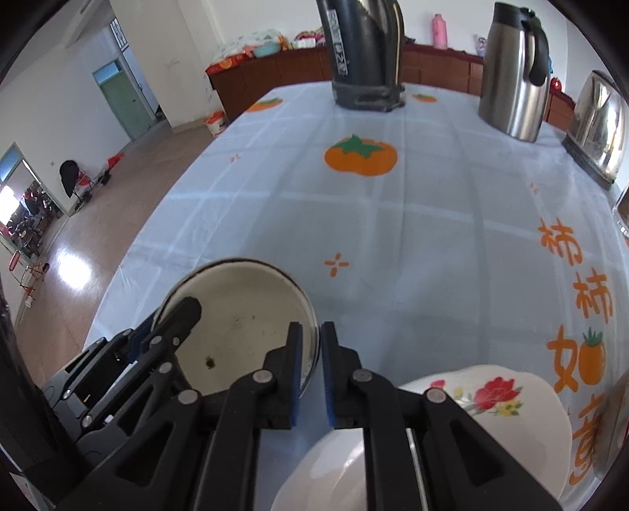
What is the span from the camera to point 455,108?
0.31m

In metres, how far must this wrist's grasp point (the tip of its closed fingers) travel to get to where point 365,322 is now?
0.05

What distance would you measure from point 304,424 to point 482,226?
0.719 feet

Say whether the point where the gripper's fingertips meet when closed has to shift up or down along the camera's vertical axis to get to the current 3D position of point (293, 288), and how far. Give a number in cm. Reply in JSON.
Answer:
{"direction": "up", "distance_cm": 2.6}

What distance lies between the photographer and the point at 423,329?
0.15 metres

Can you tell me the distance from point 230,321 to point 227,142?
0.34 m

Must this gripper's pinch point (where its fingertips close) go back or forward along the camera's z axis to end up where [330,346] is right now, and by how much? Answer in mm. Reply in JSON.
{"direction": "back", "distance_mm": 33}

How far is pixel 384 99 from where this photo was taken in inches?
11.98

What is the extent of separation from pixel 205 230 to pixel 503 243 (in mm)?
300

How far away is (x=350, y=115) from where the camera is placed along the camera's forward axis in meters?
0.33

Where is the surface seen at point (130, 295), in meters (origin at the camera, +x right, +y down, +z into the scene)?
(-0.204, 0.031, 0.223)

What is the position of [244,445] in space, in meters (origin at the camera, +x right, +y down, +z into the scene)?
(-0.016, 0.044, 0.047)

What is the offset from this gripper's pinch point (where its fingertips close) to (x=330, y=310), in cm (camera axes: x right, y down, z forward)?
(1.5, -0.7, 4.0)

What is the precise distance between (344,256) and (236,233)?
0.11 metres

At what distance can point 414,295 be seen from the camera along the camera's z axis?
0.530 ft

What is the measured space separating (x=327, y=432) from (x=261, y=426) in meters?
0.09

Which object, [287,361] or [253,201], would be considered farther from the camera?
[253,201]

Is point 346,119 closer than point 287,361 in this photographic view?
No

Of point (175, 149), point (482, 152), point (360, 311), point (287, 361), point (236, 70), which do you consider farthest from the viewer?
point (175, 149)

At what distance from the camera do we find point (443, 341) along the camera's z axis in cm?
13.9

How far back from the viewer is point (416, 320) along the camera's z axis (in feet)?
0.50

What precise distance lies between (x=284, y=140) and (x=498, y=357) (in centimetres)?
36.1

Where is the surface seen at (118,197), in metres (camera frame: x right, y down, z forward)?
(-2.471, -0.938, 2.337)

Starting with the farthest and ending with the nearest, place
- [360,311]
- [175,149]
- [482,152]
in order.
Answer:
[175,149]
[482,152]
[360,311]

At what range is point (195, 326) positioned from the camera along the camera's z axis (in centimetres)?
13.9

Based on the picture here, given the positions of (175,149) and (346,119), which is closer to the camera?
(346,119)

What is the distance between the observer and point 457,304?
15.0 centimetres
